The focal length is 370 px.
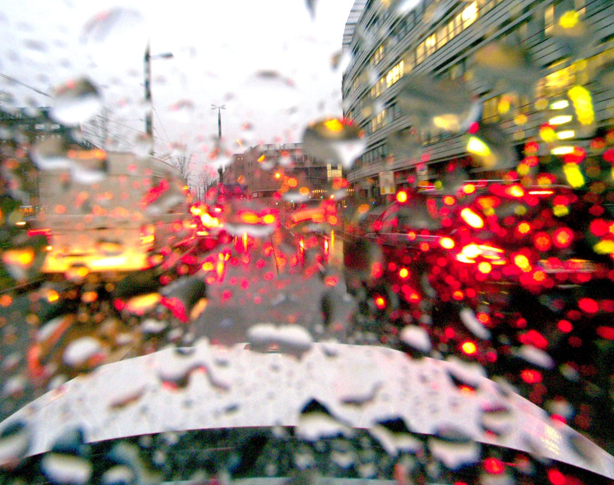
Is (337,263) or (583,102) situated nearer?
(583,102)

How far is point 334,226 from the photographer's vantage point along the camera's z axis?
2236 inches

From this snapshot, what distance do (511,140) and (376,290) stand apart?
11771mm

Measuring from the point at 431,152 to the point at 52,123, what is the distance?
21976 mm

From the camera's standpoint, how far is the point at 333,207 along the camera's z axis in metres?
56.6

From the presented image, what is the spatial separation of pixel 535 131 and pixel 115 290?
15342 mm

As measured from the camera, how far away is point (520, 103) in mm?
14503

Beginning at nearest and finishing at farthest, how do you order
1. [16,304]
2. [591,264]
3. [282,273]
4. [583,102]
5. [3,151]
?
1. [591,264]
2. [16,304]
3. [282,273]
4. [583,102]
5. [3,151]

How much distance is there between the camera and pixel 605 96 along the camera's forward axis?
13.6m

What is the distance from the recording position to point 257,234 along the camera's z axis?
29470 millimetres

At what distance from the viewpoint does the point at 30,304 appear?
548cm

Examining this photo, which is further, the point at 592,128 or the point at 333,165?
the point at 333,165

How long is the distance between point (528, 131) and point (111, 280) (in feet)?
50.3

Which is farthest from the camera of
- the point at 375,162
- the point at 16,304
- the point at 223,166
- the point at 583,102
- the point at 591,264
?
the point at 375,162

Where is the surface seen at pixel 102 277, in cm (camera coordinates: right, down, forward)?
(-342, 57, 582)

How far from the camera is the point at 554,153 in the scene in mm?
14357

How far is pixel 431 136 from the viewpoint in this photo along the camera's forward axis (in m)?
23.3

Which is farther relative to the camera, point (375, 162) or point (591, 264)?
point (375, 162)

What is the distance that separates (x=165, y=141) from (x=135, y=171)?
70 cm

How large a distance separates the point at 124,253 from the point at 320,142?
51.7 meters

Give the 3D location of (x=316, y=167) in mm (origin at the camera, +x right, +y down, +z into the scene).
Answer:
(1150, -11496, 55760)

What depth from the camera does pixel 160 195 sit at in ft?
20.1

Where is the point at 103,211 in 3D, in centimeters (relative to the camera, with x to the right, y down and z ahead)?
(-340, -49, 573)
